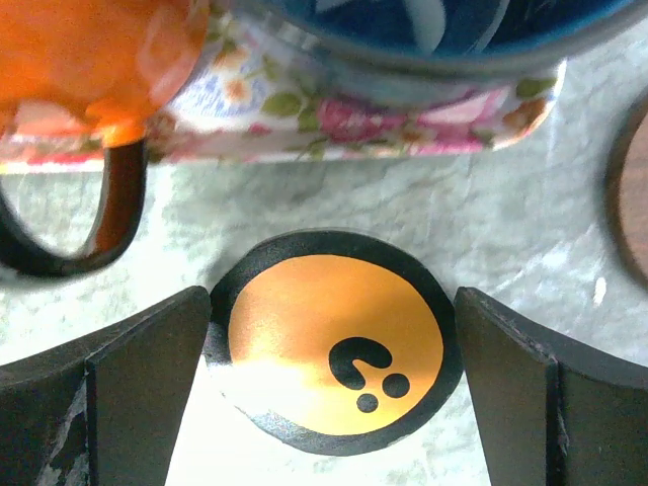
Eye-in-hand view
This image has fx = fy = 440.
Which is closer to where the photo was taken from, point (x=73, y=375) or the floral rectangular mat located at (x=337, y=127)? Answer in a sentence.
Looking at point (x=73, y=375) and the floral rectangular mat located at (x=337, y=127), what sits nearer the lens is point (x=73, y=375).
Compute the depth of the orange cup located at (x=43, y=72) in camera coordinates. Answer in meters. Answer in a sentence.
The orange cup located at (x=43, y=72) is at a depth of 0.079 m.
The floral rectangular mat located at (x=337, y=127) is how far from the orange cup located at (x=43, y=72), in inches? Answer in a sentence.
The segment joining the orange cup located at (x=43, y=72) and the floral rectangular mat located at (x=337, y=127) has a length of 3.2 in.
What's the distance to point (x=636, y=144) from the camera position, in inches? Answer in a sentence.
Measured from the camera, point (x=636, y=144) is 5.2 in away.
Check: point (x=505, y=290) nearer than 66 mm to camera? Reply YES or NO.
NO
